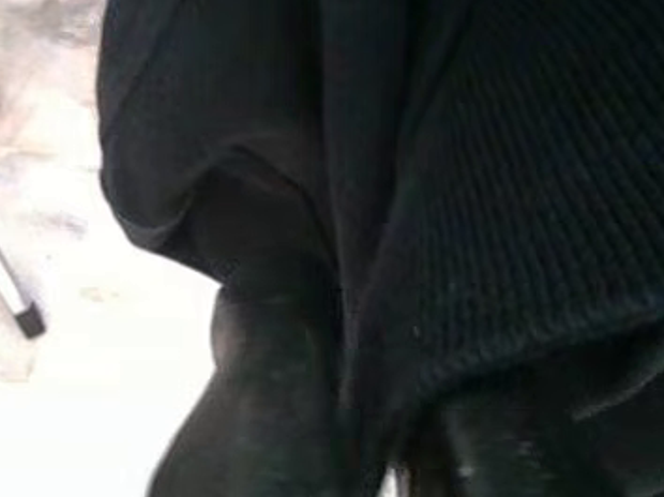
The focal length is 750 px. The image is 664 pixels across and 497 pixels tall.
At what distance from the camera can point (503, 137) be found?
0.065 m

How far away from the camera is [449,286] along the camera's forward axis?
0.209 ft

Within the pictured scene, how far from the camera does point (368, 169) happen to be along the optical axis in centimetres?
7.8

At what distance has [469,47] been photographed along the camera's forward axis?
70 mm

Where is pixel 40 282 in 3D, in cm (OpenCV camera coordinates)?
(-32.4, 3.8, 82.3)

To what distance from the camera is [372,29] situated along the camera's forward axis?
2.80 inches

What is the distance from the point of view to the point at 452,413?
0.061 meters

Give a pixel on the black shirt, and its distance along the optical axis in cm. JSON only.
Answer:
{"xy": [601, 107], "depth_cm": 6.1}

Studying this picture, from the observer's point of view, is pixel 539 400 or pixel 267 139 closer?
pixel 539 400

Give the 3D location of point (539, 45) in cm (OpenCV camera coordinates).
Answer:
(1.8, -1.7, 6.6)

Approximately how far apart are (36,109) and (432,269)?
0.974m

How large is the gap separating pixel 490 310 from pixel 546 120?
1.7 cm

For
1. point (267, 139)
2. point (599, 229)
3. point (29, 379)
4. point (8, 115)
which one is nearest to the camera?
point (599, 229)

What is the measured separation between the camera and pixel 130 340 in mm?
788

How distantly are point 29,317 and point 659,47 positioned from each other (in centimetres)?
79.9

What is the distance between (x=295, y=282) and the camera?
0.270ft

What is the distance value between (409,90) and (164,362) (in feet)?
2.420

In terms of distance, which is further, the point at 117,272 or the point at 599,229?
the point at 117,272
